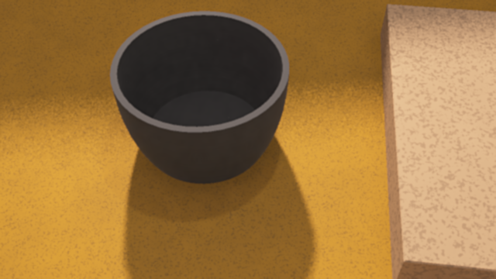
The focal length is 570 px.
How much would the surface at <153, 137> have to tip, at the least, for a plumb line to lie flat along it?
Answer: 3°
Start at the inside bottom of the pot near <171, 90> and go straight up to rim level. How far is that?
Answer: 6.7 cm
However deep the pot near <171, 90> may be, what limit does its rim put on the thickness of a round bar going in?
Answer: 11.1 cm
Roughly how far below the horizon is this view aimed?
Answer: 49°
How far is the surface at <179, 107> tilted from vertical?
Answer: 90°
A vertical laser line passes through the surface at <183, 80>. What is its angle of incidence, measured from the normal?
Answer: 72°
